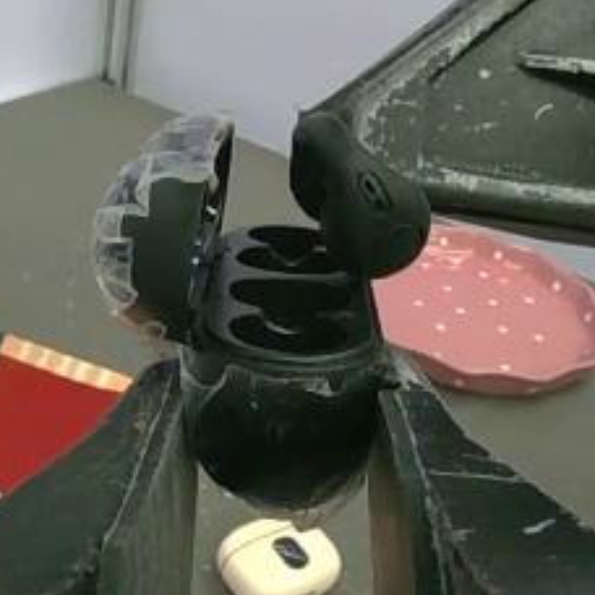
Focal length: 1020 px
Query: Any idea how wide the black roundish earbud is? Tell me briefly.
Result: The black roundish earbud measures 12 mm across.
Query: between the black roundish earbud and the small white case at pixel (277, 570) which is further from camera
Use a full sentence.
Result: Between the black roundish earbud and the small white case at pixel (277, 570), the more distant from the lens is the small white case.
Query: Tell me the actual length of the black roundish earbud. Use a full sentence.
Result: Measured end to end, the black roundish earbud is approximately 25 mm.
